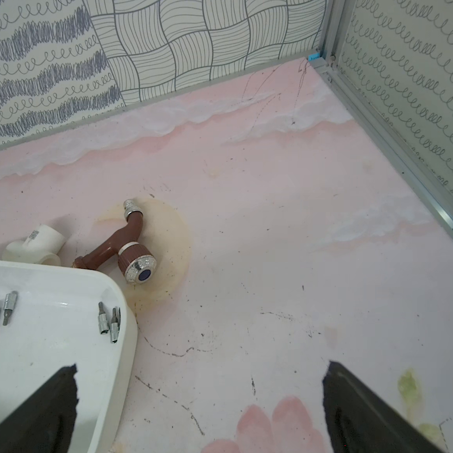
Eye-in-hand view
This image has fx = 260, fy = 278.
Q: Which way should the gripper drift, right or left, to steer clear of the brown tap?
A: Right.
Q: To nudge the brown tap with the gripper, which way should the gripper head, right or left, from the camera's view?
A: Left.
